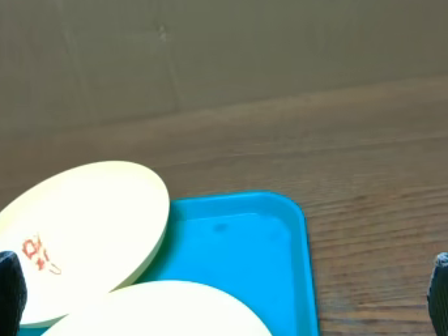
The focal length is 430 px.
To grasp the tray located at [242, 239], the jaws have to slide right.
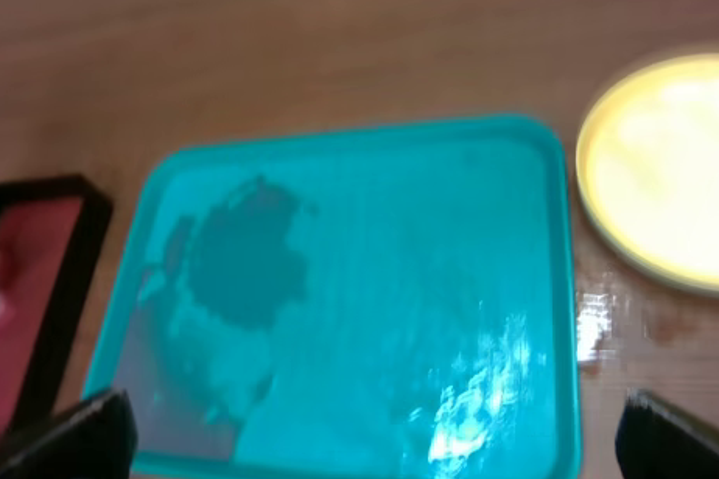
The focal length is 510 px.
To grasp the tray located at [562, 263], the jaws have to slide right.
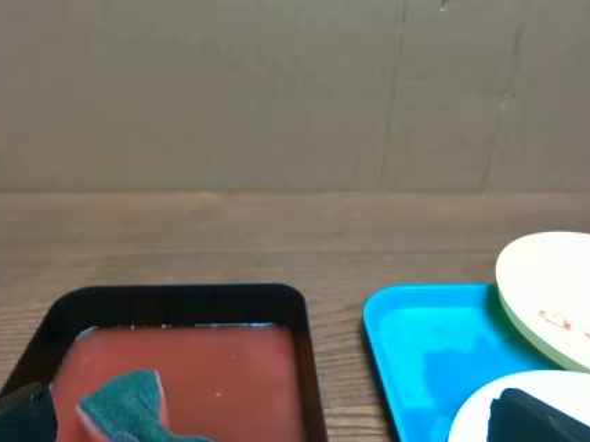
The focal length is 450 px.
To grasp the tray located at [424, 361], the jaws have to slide right.
